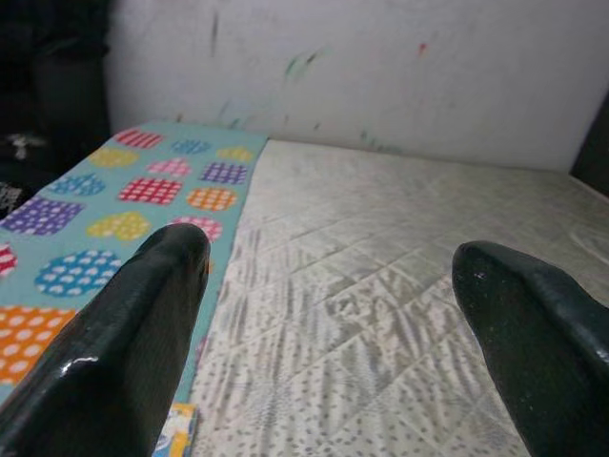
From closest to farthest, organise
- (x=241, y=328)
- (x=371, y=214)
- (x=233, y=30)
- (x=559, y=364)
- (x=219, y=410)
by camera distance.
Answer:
(x=559, y=364) < (x=219, y=410) < (x=241, y=328) < (x=371, y=214) < (x=233, y=30)

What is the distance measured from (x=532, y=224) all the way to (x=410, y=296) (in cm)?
57.2

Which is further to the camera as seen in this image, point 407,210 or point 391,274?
point 407,210

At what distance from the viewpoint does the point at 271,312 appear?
25.38 inches

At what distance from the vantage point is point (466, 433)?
0.488m

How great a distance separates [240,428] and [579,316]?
1.553ft

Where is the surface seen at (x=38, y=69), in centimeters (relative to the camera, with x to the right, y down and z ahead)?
(-69.1, -41.4, 102.5)

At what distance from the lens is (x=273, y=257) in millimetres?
788

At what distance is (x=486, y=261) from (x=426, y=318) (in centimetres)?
62.9

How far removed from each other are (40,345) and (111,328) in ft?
1.944

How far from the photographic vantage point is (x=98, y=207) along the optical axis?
2.855ft

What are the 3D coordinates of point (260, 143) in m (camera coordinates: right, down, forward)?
(-0.150, -0.294, 1.358)

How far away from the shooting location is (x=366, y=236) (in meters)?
0.902

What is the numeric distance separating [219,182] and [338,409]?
2.332 ft

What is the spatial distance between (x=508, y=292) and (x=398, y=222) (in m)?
0.922

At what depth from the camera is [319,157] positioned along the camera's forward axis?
4.350ft

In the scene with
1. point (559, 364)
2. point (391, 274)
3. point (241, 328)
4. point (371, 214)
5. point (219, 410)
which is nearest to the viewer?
point (559, 364)

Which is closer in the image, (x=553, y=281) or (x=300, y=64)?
(x=553, y=281)

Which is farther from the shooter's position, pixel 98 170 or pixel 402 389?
pixel 98 170

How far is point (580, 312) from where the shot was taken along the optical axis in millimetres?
64

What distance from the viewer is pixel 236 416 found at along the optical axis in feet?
1.564

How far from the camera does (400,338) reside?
2.050 feet

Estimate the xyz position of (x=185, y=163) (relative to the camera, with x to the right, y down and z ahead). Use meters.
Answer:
(-0.341, -0.186, 1.127)
